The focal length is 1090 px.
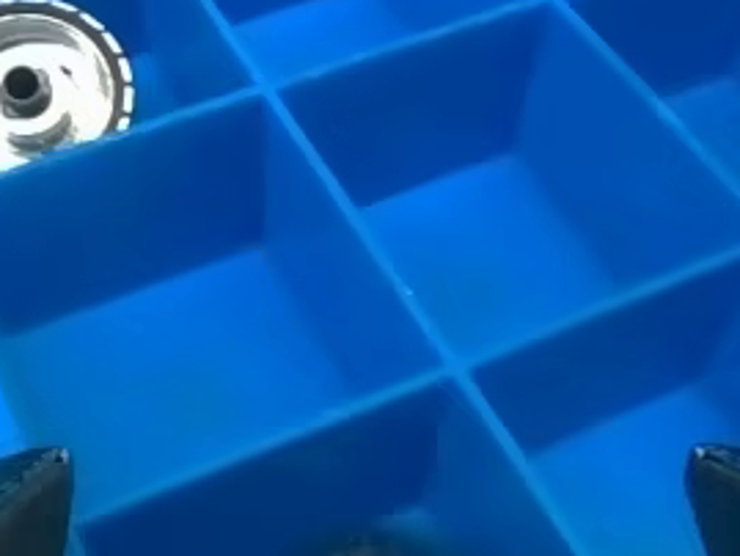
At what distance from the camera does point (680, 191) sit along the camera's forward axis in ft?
0.547

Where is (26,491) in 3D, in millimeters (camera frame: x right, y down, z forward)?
(-28, 17, 83)

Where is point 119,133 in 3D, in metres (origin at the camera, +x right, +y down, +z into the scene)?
(-0.035, -0.020, 0.151)

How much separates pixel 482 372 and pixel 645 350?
0.030 metres

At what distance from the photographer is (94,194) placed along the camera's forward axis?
0.512 feet

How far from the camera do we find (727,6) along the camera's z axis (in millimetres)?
201

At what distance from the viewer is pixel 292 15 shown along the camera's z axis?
21.6 centimetres

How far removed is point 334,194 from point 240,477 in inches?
1.79

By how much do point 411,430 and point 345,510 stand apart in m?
0.015

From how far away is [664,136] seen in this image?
16.8 cm

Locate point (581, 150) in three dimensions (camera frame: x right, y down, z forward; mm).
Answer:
(34, -21, 185)

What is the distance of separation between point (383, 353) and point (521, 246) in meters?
0.048

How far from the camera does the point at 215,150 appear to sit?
162mm

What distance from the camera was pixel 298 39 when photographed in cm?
21.2

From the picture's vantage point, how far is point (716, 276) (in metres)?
0.150

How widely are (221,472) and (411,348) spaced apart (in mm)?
33

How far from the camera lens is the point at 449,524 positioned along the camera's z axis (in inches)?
5.68
